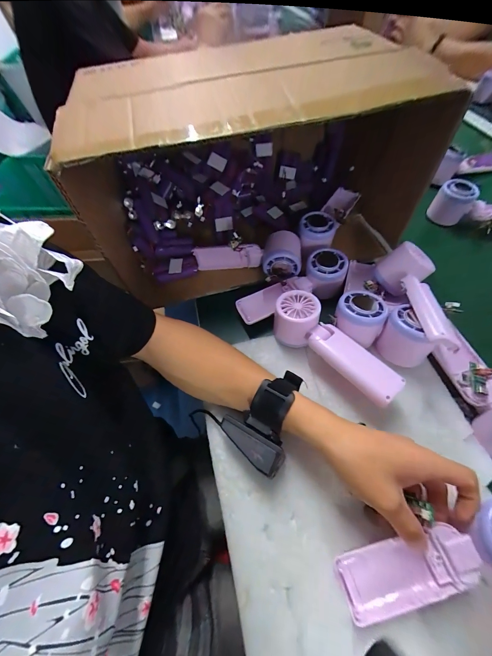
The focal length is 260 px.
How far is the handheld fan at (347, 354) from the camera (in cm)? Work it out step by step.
Edges: (276, 300), (388, 404)
Physical size: about 18.4 cm
Apparent size = sqrt((388 - 276)^2 + (404 - 300)^2) = 153 px
Depth = focal length * physical size / apparent size = 260 * 18.4 / 153 = 31.3 cm
